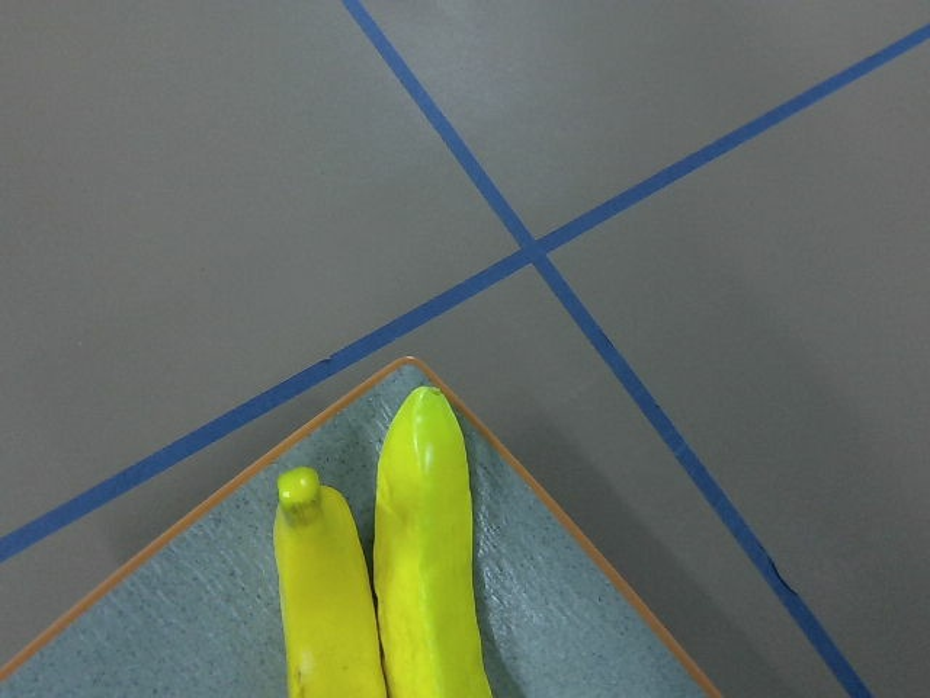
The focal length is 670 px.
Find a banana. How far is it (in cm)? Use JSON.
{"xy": [327, 607], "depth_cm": 24.5}
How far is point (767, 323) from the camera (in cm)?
39.7
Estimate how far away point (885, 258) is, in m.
0.423
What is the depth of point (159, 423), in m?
0.337
